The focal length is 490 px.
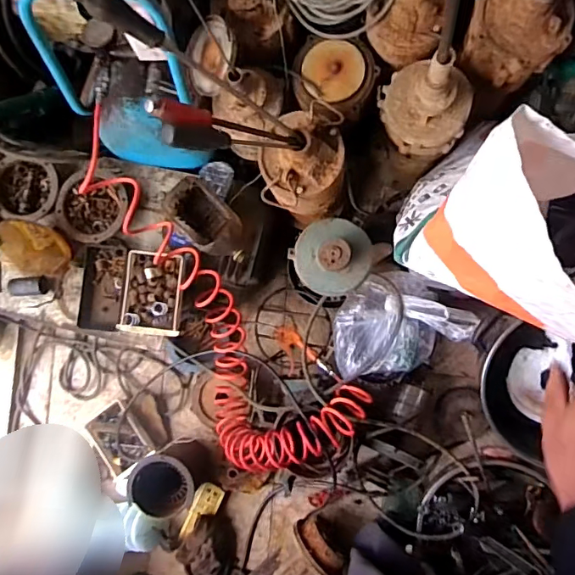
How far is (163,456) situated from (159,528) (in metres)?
0.27

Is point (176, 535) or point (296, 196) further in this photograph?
point (176, 535)

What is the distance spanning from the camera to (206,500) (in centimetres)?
120.7

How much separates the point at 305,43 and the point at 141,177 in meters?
0.43

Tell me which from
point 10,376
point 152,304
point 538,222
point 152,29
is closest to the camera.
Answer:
point 538,222

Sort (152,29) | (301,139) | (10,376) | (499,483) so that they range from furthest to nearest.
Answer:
1. (10,376)
2. (499,483)
3. (301,139)
4. (152,29)

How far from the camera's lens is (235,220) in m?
0.95

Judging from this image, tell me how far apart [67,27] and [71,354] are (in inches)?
30.41

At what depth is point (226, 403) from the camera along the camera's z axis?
1.16 meters

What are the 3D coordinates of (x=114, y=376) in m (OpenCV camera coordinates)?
(-0.447, 0.231, 1.266)

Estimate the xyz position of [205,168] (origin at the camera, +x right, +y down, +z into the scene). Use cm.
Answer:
(-17.5, -25.5, 105.0)

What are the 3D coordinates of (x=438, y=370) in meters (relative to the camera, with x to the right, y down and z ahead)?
(0.368, 0.201, 1.193)

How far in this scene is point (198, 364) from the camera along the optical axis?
119.9 centimetres

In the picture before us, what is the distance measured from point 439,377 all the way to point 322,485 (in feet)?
1.30

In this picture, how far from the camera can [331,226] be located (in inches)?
35.41

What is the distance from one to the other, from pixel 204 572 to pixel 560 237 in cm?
108.6

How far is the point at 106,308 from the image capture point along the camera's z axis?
103.7 cm

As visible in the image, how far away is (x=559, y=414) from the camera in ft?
1.50

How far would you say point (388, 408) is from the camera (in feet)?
3.65

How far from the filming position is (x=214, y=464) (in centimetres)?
117.9

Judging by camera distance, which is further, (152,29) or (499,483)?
(499,483)

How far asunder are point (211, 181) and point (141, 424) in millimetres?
637

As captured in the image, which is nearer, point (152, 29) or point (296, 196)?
point (152, 29)
